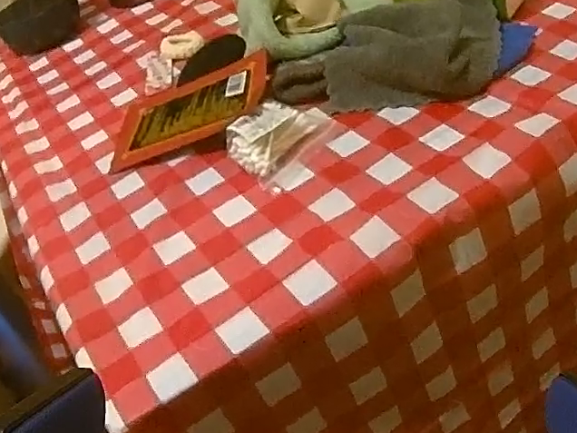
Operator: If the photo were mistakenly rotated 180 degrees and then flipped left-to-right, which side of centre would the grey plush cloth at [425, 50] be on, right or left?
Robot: right
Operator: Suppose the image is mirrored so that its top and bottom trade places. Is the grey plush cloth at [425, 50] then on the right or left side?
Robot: right
